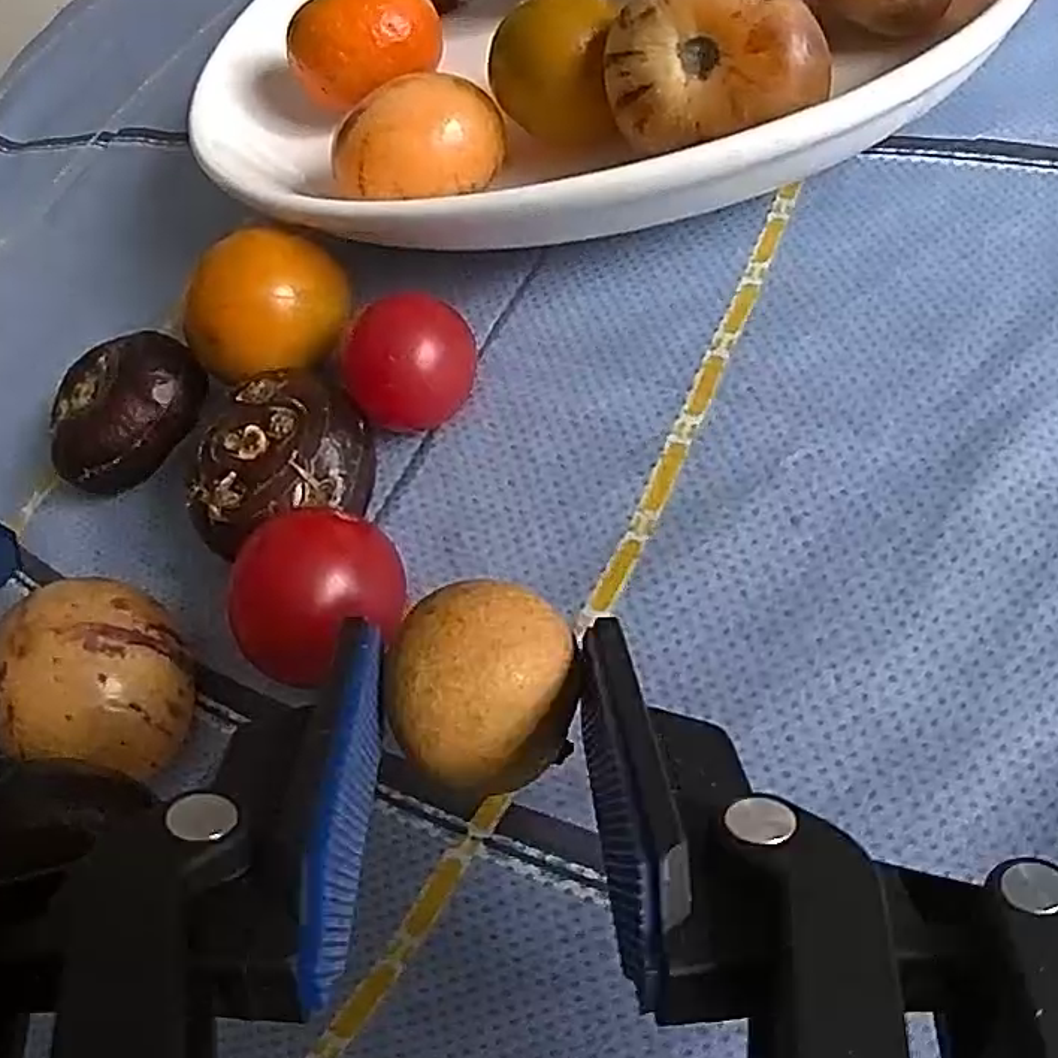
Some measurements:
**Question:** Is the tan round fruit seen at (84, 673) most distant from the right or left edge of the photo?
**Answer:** right

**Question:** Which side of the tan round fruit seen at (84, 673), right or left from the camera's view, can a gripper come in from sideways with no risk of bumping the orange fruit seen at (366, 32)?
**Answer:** left

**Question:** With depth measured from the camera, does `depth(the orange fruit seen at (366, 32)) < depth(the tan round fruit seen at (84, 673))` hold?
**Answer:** no

